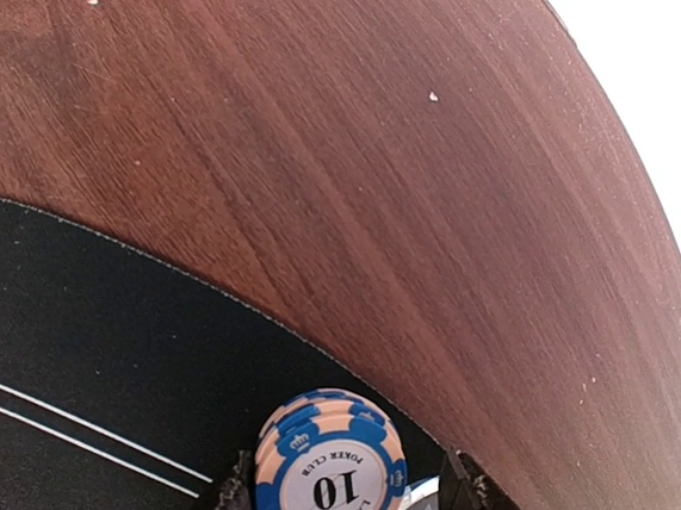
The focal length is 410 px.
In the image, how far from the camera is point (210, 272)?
0.332 feet

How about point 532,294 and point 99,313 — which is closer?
point 99,313

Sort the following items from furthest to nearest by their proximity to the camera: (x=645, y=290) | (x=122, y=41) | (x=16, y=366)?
(x=645, y=290), (x=122, y=41), (x=16, y=366)

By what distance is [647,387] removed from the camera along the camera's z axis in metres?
0.177

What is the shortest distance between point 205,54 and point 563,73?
0.581ft

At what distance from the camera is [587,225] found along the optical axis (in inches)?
6.48

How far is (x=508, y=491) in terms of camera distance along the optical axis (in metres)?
0.129

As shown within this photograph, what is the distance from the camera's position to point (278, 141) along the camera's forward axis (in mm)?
113

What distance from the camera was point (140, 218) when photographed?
9.6 centimetres

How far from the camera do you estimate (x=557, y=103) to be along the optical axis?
17.0 cm

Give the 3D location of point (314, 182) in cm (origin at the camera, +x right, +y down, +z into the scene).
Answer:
(-0.8, -2.1, 11.5)

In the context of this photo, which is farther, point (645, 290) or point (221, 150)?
point (645, 290)

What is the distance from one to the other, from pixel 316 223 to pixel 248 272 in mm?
24

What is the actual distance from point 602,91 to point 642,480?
240 mm

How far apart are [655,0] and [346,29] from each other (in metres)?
0.194

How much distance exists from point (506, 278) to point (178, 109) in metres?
0.122

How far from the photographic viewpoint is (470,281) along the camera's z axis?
0.434ft

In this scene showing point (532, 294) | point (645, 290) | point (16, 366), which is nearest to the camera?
point (16, 366)

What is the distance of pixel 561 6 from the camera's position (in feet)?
0.634

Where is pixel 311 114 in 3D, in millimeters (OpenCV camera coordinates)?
(-9, -42, 118)

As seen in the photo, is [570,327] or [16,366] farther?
[570,327]

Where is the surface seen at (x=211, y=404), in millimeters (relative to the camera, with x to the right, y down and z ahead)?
(-33, 38, 94)

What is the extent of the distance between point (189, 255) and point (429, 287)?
0.073m
